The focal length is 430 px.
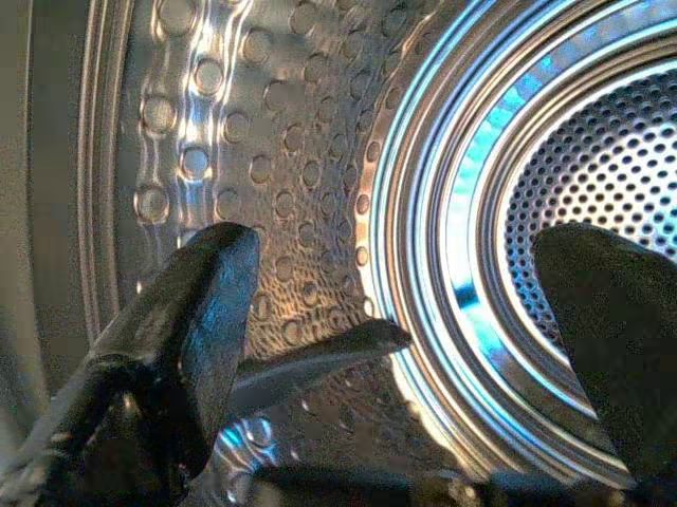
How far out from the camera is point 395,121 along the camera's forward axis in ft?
1.55

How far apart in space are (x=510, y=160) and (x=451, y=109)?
90 mm

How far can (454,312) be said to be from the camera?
50.8 cm

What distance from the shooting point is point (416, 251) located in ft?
1.67

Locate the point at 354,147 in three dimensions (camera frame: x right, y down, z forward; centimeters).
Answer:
(1.8, -11.2, 47.3)

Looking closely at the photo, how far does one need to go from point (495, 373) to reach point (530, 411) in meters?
0.05

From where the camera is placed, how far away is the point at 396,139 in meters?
0.48

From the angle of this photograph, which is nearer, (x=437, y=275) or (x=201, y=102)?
(x=201, y=102)

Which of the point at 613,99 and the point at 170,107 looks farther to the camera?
the point at 613,99

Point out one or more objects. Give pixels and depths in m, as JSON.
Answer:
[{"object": "drum", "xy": [318, 158], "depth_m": 0.449}]

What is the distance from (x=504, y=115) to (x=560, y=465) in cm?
36.8

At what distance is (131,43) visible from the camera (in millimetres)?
239

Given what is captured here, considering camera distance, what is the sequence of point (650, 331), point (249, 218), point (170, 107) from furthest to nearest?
point (249, 218), point (170, 107), point (650, 331)

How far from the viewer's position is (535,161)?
1.581 feet

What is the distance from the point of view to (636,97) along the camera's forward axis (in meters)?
0.42

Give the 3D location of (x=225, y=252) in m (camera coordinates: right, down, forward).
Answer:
(-0.021, 0.001, 0.078)

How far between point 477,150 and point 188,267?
0.47 m

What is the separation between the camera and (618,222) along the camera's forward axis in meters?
0.45
